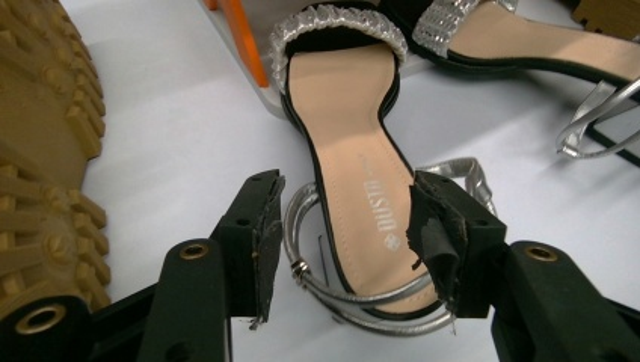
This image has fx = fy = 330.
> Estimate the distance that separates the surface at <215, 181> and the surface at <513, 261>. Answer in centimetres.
18.3
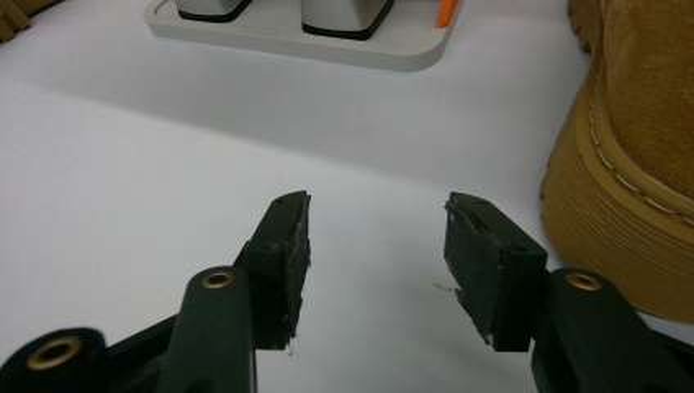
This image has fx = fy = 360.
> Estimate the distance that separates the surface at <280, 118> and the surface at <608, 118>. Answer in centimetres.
15.8
